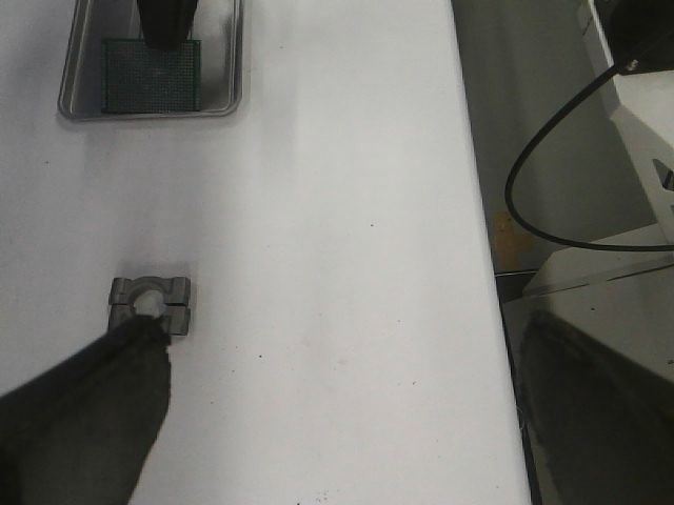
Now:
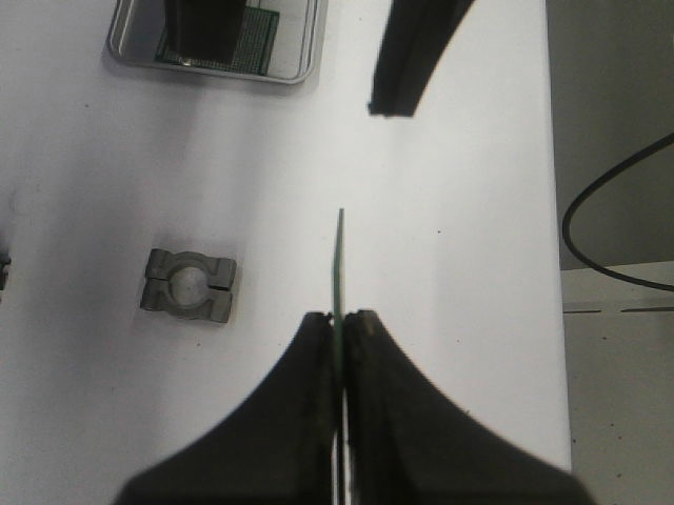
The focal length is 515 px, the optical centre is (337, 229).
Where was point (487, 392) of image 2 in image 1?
[431, 363]
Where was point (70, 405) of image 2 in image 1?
hidden
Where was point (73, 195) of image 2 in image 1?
[41, 242]
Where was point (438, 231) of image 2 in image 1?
[372, 225]
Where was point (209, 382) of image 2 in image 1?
[176, 389]
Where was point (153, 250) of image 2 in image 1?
[114, 279]
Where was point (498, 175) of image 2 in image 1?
[421, 165]
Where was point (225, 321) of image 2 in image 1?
[185, 333]
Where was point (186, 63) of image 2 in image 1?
[129, 111]
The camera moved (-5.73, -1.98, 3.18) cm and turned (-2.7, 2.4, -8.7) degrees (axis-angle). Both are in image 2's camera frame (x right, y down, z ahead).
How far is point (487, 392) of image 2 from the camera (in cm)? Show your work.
Match in image 1: (431, 363)
Lens distortion: small
With the camera's turn undone = (431, 363) rotated by (2.7, -2.4, 8.7) degrees = (389, 348)
Shift in x = 389 - 487 = -98 px
Pixels from centre = 389 - 337 = 52 px
Depth = (focal length * move right - pixels from centre * move ahead) / shift = (515 * (-5.73) - 52 * 3.18) / (-98) = (-2950.95 - 165.36) / (-98) = -3116.31 / (-98) = 31.8 cm
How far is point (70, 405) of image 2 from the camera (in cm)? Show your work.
Match in image 1: hidden, so can't triangulate
Depth by eye ~ 30.0 cm
